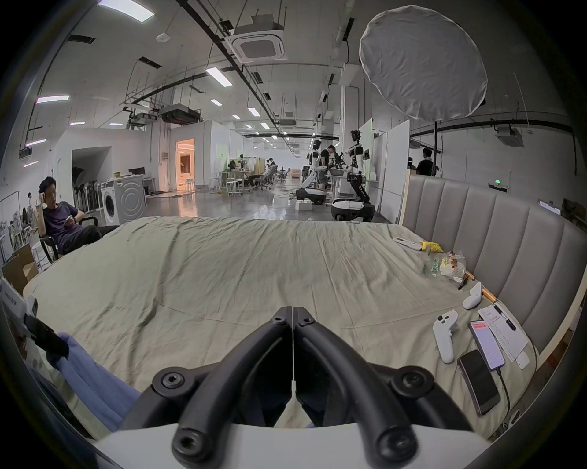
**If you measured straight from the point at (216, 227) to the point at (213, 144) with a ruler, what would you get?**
688 cm

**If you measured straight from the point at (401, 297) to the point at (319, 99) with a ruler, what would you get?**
809 cm

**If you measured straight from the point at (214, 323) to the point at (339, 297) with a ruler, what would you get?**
30 cm

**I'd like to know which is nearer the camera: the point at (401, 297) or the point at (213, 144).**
the point at (401, 297)

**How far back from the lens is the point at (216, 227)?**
86 cm

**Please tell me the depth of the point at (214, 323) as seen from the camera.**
31 cm

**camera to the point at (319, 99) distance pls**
584 cm

